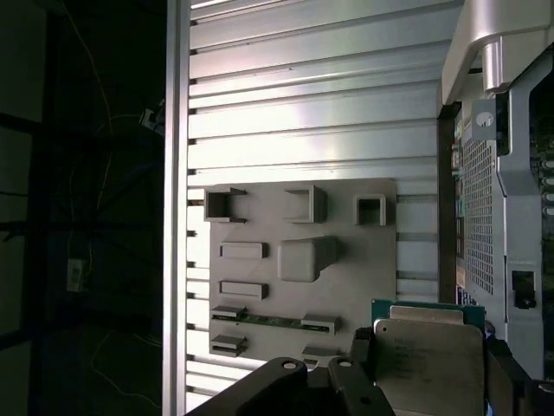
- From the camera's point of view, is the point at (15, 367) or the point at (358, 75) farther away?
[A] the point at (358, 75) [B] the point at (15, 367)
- [B]
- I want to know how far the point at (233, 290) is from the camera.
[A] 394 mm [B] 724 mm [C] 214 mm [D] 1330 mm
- [A]
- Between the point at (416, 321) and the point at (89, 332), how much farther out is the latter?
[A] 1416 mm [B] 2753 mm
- [A]
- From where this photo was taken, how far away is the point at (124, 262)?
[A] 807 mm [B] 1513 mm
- [B]
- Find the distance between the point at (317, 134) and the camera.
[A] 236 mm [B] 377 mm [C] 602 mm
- [B]
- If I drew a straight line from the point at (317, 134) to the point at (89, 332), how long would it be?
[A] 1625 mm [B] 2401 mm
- [A]
